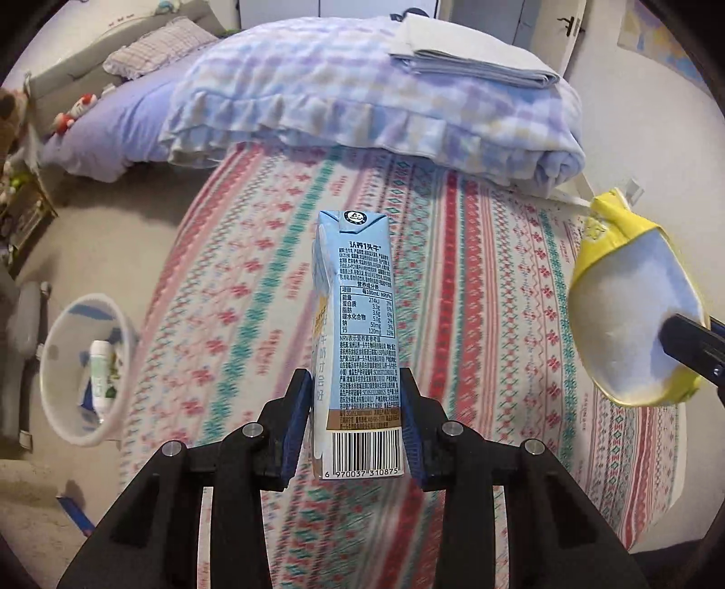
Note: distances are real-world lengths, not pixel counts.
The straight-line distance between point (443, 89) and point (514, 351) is 29 cm.
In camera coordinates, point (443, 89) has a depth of 23 cm.
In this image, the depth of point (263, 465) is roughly 6 cm.
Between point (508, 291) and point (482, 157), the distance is 17 cm.
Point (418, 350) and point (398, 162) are 24 cm apart.
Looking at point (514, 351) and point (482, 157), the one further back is point (482, 157).
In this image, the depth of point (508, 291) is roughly 25 cm.
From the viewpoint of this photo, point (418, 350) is 22 cm away.
